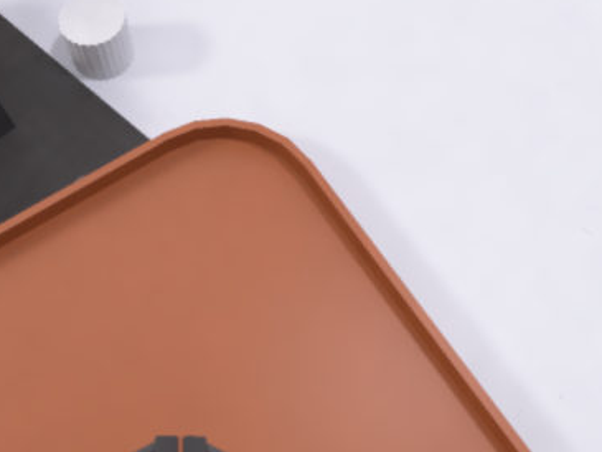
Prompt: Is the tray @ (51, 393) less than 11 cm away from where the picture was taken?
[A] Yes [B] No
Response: B

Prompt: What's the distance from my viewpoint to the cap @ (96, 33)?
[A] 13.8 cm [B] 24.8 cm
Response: B

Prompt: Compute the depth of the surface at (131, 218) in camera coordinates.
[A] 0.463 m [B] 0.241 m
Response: B

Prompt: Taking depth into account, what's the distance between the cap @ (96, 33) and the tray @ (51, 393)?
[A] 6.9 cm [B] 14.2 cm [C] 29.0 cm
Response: B

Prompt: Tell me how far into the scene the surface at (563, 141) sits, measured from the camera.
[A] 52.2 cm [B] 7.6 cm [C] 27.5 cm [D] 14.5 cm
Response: C

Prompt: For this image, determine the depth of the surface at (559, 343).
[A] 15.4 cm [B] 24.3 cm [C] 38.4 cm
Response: B

